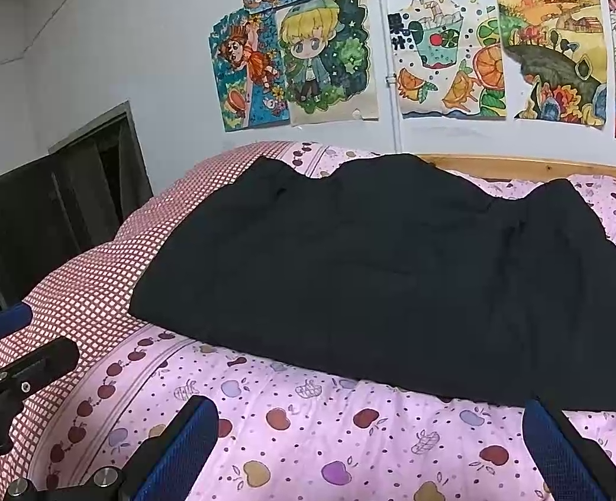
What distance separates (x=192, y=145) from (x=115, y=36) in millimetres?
647

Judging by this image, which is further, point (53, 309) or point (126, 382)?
point (53, 309)

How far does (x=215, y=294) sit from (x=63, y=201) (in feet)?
6.651

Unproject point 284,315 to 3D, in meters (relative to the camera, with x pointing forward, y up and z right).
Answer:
(0.308, -0.055, -0.021)

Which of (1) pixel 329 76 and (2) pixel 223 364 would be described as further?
(1) pixel 329 76

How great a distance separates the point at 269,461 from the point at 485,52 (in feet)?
2.917

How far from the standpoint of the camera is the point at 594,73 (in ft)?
1.907

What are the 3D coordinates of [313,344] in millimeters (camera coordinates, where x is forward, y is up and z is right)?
(294, -76, 4)

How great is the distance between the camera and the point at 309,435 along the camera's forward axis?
0.236 m

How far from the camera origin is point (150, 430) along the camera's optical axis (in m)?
0.243

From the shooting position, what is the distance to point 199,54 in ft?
3.415

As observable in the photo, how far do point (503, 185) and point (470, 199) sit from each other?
1.067 ft

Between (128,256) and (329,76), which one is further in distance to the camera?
(329,76)

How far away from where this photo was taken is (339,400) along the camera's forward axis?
0.880 feet

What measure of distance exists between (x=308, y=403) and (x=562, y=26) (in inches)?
35.80

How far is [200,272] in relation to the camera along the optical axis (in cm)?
36.6

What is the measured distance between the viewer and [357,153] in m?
0.697

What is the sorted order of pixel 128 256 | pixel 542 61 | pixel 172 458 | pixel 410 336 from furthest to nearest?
pixel 542 61 > pixel 128 256 > pixel 410 336 > pixel 172 458

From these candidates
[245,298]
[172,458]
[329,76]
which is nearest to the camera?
[172,458]

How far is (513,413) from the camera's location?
0.219 meters

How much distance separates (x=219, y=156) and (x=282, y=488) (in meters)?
0.631

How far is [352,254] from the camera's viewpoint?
314mm

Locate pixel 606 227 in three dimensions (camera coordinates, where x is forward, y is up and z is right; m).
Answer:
(0.415, 0.051, 0.439)
